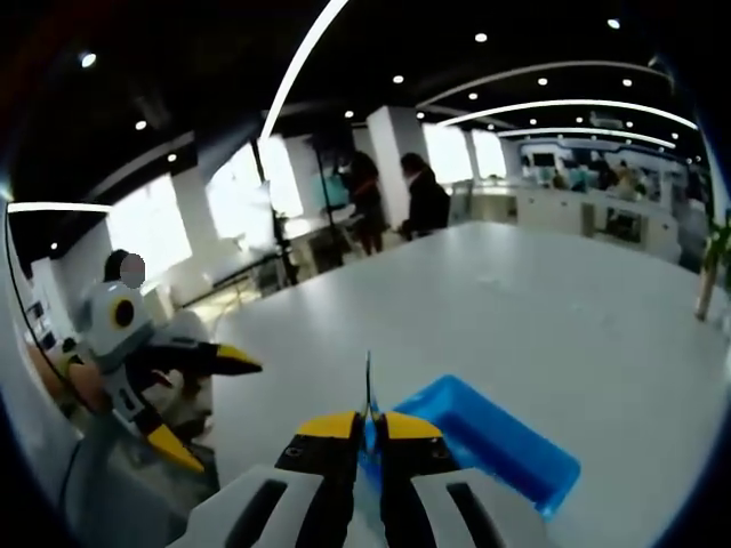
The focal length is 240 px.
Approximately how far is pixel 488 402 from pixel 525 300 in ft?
1.00

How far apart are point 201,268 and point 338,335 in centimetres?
388.5

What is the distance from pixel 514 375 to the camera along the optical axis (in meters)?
0.26

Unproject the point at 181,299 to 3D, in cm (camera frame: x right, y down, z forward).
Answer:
(-316.1, 12.5, 318.9)

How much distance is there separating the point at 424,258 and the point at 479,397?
1.898 ft

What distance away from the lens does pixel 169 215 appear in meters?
2.73

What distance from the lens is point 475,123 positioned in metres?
4.38

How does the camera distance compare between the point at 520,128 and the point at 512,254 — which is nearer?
the point at 512,254

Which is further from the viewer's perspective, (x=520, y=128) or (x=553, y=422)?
(x=520, y=128)

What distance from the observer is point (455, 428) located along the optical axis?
0.21m

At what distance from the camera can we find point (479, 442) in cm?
18.5

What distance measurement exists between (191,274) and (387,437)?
425.7cm

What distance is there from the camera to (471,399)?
7.58 inches

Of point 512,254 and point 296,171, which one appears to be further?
point 296,171

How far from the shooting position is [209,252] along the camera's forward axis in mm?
3250

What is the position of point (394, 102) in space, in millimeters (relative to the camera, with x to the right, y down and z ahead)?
(432, -3159, 3091)

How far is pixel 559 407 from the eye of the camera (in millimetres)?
189

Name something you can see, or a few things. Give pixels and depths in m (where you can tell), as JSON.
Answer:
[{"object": "tweezers", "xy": [368, 389]}, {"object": "container", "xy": [503, 449], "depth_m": 0.160}]
